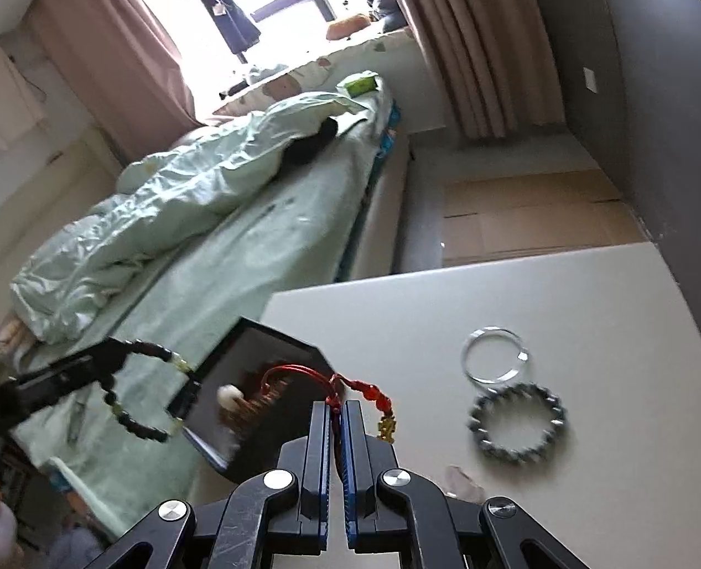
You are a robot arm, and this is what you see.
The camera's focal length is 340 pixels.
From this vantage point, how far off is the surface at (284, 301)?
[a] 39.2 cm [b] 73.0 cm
a
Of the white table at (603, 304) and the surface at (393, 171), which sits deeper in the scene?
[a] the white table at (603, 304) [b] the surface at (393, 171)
b
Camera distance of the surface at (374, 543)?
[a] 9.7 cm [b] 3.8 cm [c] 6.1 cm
c
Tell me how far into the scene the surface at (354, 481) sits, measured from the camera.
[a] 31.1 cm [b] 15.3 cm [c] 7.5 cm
c
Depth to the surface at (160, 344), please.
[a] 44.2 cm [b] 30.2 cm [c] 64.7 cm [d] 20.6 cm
a
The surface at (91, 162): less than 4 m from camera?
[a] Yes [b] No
a
